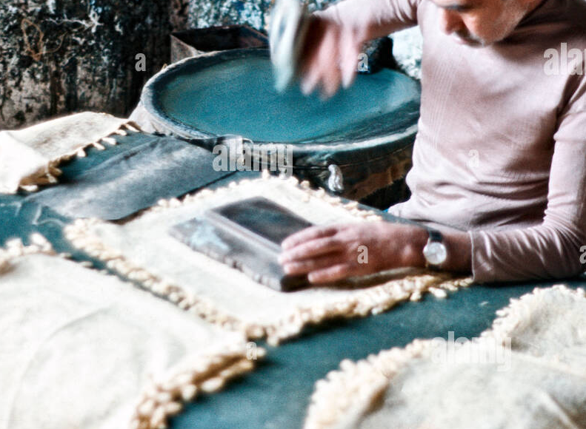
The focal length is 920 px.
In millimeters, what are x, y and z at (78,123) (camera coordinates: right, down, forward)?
(-521, -223, 2219)

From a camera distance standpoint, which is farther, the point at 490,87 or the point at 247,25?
the point at 247,25

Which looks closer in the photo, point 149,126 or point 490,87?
point 490,87

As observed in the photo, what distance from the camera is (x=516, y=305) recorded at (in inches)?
64.3

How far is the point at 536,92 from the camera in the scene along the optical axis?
194 cm

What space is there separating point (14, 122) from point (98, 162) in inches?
85.6

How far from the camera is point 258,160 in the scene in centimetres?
262

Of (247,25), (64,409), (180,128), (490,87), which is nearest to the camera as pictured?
(64,409)

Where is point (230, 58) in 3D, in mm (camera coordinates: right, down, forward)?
(-227, -562, 3305)

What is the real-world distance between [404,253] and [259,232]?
0.27m

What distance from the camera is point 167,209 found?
1855 mm

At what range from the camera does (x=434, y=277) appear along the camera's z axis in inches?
67.5

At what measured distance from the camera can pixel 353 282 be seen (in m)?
1.65

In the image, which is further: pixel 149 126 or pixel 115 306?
pixel 149 126

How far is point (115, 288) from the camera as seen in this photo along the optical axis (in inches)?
60.3

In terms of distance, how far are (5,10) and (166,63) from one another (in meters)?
0.83

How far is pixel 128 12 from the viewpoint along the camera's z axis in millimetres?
4092

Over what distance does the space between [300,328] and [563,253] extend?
597 mm

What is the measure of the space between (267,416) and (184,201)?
706mm

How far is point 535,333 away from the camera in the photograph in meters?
1.55

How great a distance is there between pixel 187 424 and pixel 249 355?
0.16 m

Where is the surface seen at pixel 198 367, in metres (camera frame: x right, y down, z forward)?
(-0.14, 0.23, 1.36)

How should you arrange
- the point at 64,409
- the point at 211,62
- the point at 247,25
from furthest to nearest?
the point at 247,25 → the point at 211,62 → the point at 64,409
